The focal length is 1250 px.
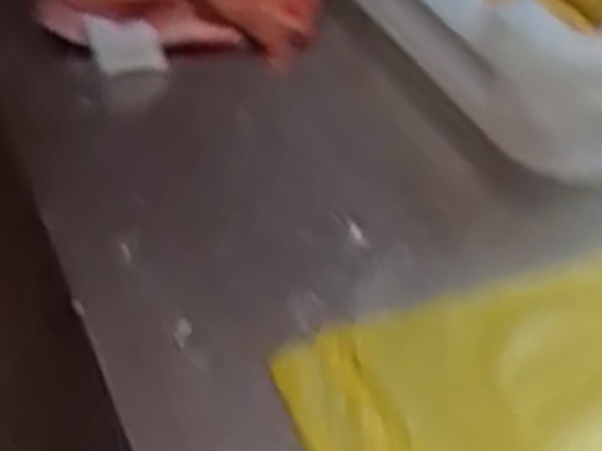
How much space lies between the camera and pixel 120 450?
437 millimetres

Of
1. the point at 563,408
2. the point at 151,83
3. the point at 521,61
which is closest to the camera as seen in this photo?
the point at 563,408

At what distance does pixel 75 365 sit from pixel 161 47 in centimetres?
16.9

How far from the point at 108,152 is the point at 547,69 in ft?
0.607

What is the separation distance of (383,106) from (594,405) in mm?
187

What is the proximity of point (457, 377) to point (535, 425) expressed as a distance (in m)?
0.031

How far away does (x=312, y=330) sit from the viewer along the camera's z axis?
466 mm

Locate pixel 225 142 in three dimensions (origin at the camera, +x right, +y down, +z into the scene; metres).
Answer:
(-0.032, -0.036, 0.535)

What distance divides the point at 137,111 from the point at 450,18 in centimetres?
14.0

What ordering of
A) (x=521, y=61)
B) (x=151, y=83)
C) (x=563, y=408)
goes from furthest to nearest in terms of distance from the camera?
(x=151, y=83) → (x=521, y=61) → (x=563, y=408)

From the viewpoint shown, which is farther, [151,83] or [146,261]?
[151,83]

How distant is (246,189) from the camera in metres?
0.514

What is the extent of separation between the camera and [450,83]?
1.769 ft

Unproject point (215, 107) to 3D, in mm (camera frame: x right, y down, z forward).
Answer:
(-38, -51, 547)

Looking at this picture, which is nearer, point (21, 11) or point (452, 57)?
point (452, 57)

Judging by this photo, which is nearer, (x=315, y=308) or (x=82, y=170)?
(x=315, y=308)

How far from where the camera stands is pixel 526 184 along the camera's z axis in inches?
20.60

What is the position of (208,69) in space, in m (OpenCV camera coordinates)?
(-0.041, -0.069, 0.557)

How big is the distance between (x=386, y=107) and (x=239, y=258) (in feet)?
0.382

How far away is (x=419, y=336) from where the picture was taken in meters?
0.459

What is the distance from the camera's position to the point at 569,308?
0.461m

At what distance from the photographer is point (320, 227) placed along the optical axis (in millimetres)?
501

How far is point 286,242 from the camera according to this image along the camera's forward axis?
0.494m
